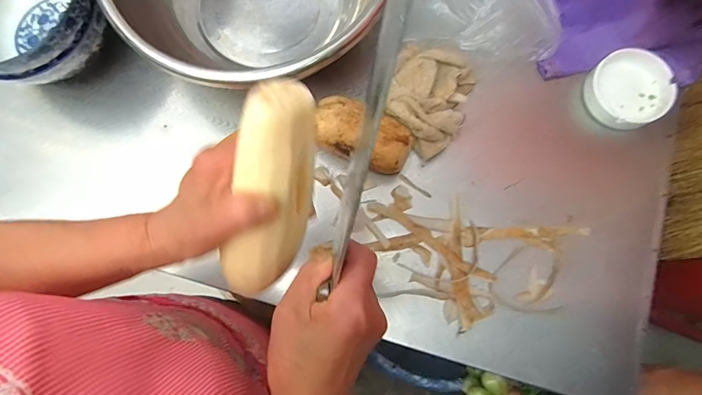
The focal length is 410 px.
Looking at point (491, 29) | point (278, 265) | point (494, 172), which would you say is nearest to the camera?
point (278, 265)

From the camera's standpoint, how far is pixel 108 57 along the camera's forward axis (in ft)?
2.047

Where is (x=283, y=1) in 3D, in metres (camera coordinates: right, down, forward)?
(-0.101, -0.293, 0.609)

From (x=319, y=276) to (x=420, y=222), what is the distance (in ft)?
0.891

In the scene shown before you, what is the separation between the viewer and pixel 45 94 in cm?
60.1

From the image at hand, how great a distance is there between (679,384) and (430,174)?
0.437m

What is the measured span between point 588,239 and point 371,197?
284 millimetres

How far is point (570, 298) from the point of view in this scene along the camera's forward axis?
1.675 ft

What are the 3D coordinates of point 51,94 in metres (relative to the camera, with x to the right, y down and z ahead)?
(-0.444, -0.153, 0.602)

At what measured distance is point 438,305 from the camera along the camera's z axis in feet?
1.687

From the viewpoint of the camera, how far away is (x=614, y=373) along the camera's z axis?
1.608 feet

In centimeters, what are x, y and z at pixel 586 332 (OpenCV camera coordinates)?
(29.1, 16.7, 50.3)

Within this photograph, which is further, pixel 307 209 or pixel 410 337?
pixel 410 337

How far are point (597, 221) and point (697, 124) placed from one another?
0.939 ft

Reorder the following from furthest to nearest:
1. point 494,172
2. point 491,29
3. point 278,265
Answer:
point 494,172, point 491,29, point 278,265

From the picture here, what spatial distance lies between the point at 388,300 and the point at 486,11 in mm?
377

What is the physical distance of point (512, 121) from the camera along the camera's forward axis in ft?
1.888

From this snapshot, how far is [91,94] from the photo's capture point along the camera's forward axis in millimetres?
610

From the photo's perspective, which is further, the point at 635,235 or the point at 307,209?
the point at 635,235

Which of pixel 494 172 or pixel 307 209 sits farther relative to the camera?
pixel 494 172

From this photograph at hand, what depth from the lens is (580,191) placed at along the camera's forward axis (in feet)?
1.782

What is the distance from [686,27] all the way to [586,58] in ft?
0.452

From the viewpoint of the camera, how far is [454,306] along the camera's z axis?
1.676 feet
